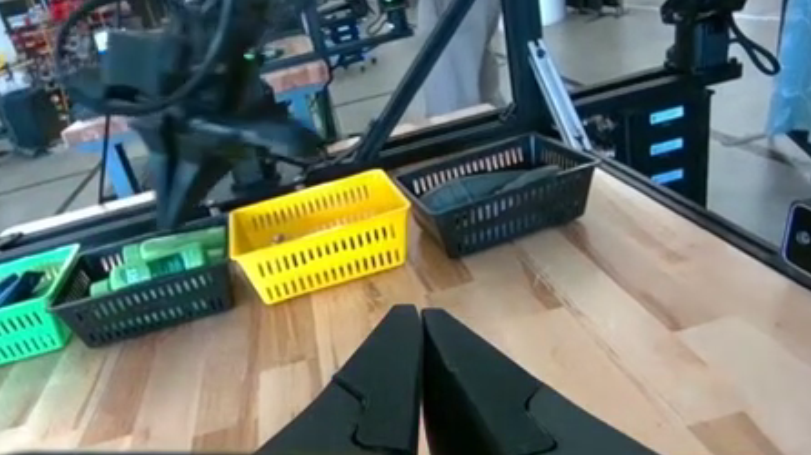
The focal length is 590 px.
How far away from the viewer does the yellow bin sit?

19.0 in

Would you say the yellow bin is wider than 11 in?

No

